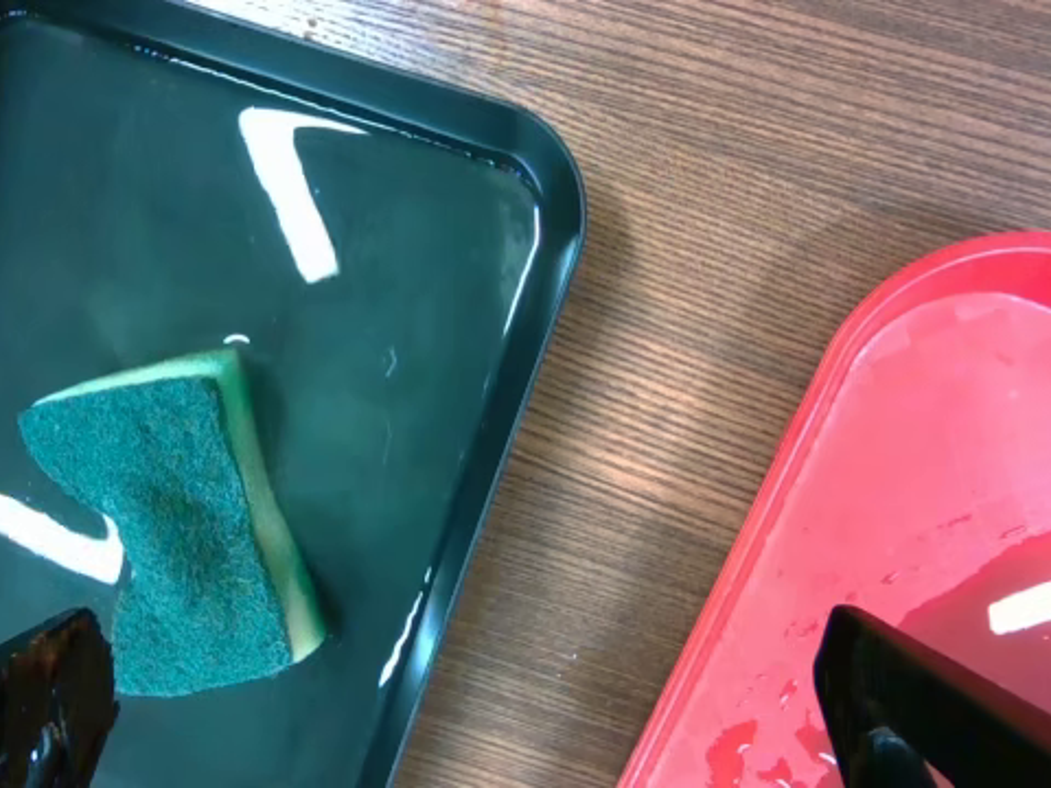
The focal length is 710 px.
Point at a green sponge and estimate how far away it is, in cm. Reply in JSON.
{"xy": [141, 438], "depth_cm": 18.4}
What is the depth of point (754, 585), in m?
0.207
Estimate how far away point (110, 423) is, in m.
0.183
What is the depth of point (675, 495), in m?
0.207
